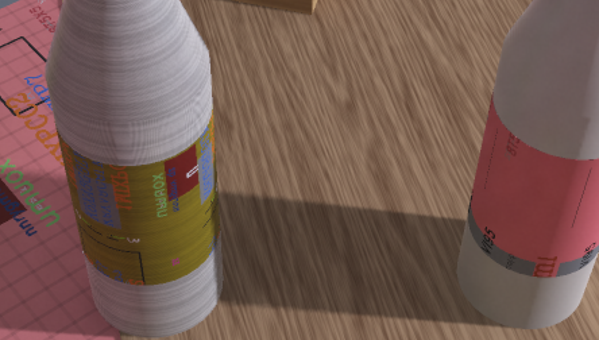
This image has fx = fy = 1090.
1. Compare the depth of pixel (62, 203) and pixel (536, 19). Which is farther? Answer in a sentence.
I'd go with pixel (62, 203).
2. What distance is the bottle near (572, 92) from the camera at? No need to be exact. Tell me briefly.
Approximately 38 centimetres.
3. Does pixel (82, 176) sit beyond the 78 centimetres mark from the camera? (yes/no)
No.
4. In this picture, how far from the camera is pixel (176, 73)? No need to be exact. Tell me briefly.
About 38 centimetres from the camera.
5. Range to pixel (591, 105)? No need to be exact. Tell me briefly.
39 centimetres.
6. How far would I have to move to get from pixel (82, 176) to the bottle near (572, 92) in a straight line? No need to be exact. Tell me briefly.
About 18 centimetres.
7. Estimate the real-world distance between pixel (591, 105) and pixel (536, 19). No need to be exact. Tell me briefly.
Around 4 centimetres, point to point.
